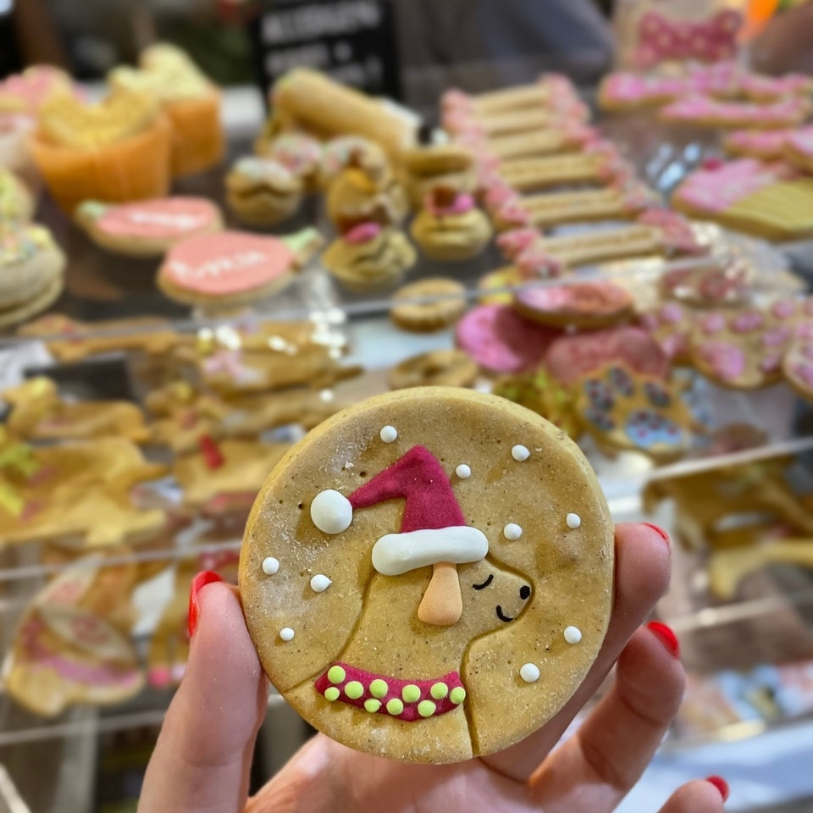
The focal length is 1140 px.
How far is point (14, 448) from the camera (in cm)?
47.1
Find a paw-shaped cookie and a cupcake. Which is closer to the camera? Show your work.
Paw-shaped cookie: at (634, 412), depth ≈ 45.4 cm
Cupcake: at (103, 148), depth ≈ 53.8 cm
Comparison: 45.4 < 53.8
Closer: paw-shaped cookie
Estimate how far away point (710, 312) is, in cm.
48.8
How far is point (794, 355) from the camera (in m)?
0.465
